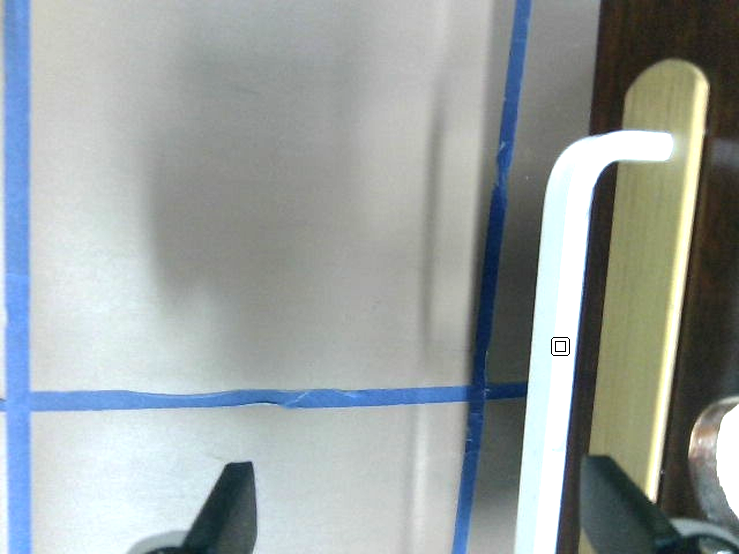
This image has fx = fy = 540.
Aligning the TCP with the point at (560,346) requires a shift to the right.
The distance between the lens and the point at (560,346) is 173 millimeters.
